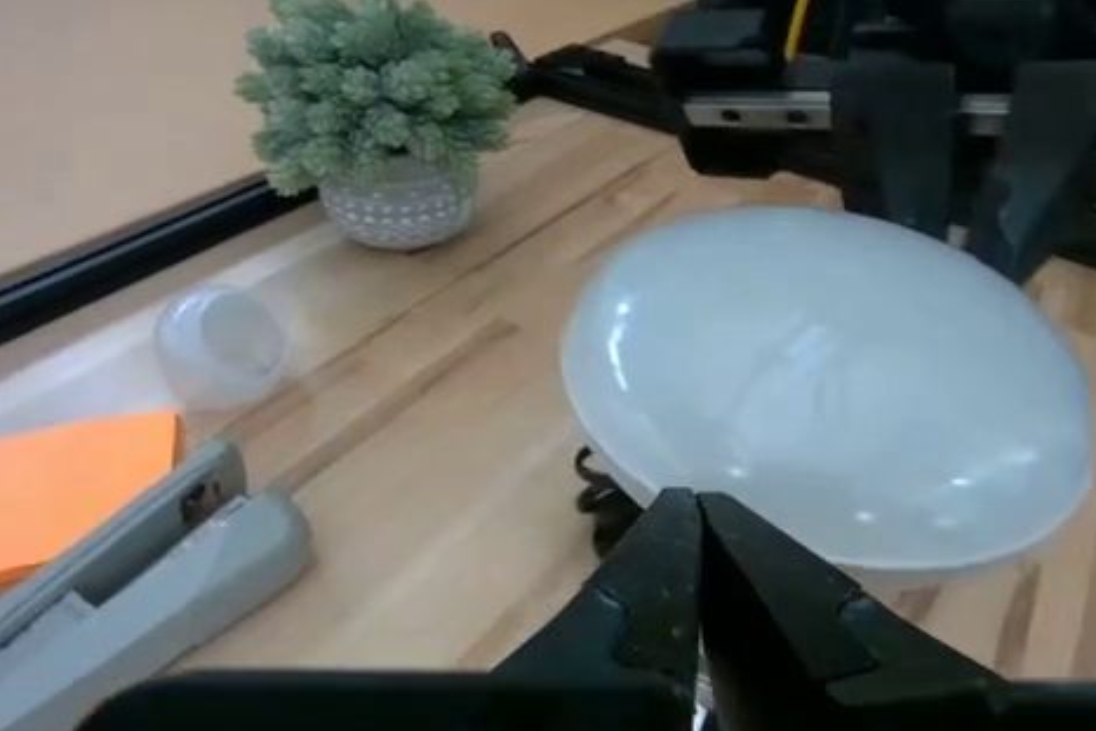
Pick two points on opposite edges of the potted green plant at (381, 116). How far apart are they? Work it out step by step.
Physical span: about 12.9 cm
Opposite edges: (249, 38), (475, 172)
Apparent span = sqrt((475 - 249)^2 + (172 - 38)^2) = 263 px
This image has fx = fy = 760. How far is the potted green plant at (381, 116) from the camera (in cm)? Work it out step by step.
Depth = focal length * physical span / apparent span = 760 * 12.9 / 263 = 37.3 cm
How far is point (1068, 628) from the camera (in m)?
0.289
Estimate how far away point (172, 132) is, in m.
0.592
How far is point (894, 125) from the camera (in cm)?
18.4
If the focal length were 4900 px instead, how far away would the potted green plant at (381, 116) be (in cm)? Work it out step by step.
Depth = focal length * physical span / apparent span = 4900 * 12.9 / 263 = 240.3 cm
